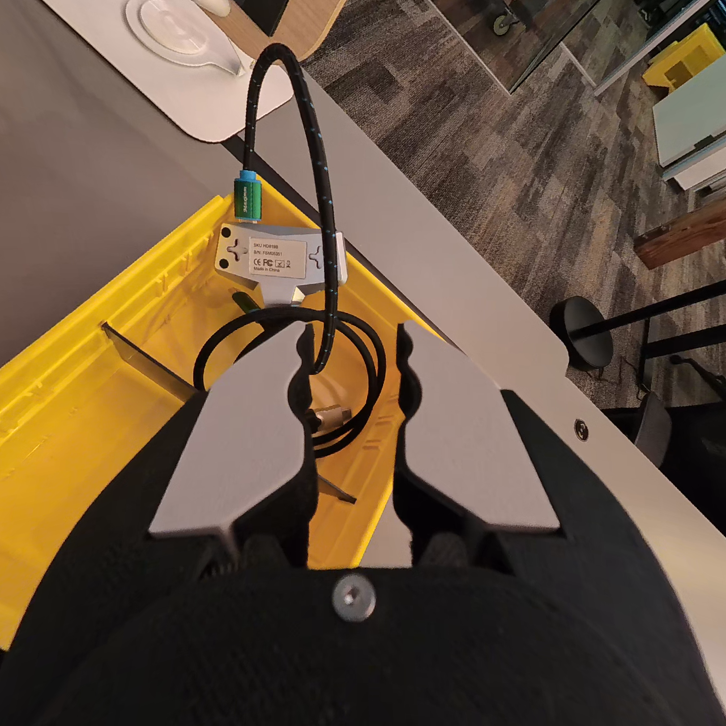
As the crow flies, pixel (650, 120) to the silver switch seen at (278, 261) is 471.0 centimeters.
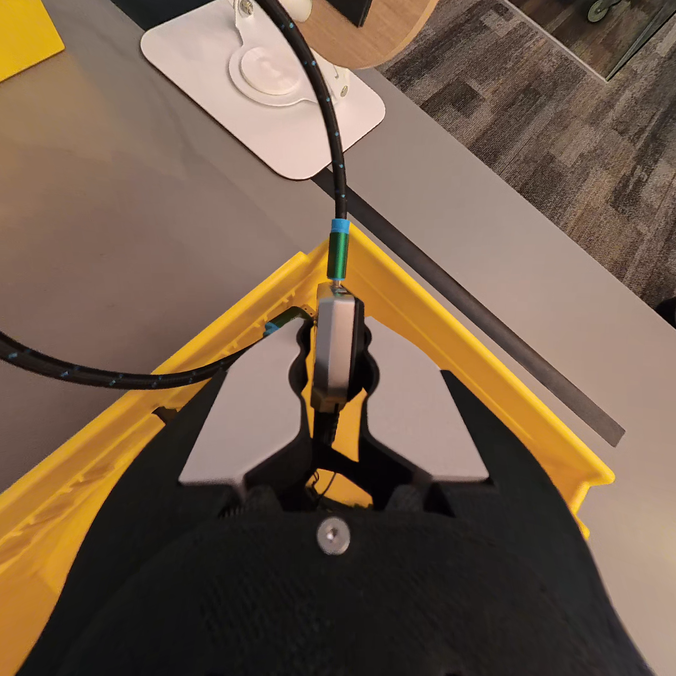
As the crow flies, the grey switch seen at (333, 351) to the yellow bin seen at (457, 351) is 10.7 centimeters.
